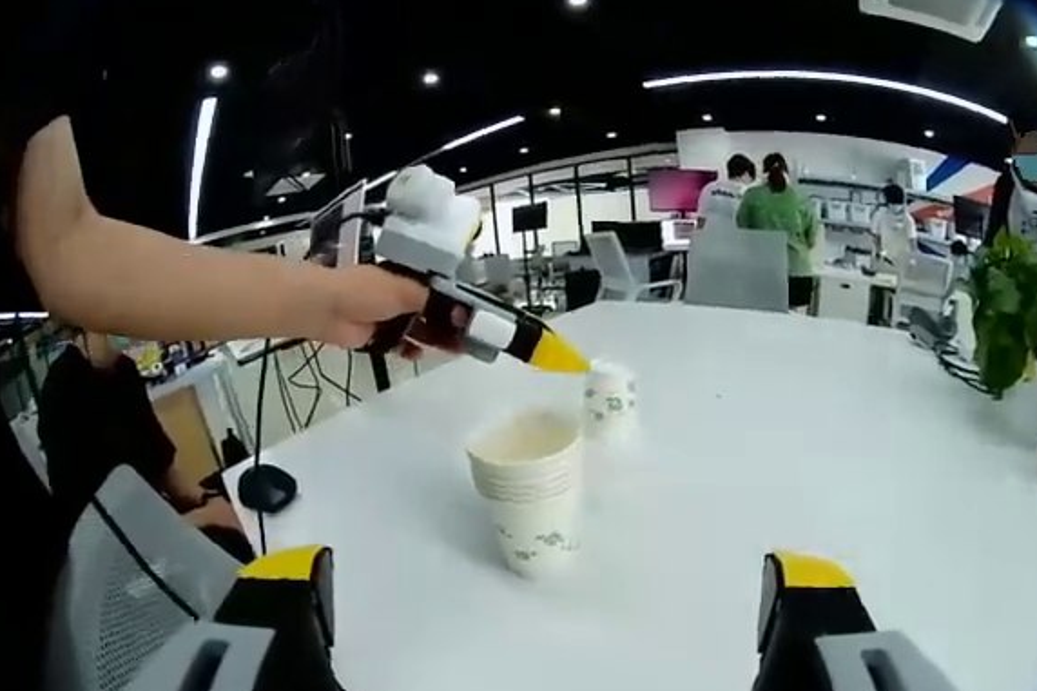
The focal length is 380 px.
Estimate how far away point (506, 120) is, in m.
3.695
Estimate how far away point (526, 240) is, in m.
5.112
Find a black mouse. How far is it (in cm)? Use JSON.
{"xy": [265, 490], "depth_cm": 34.0}
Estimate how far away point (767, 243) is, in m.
1.305
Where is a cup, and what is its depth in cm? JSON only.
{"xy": [608, 396], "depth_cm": 41.1}
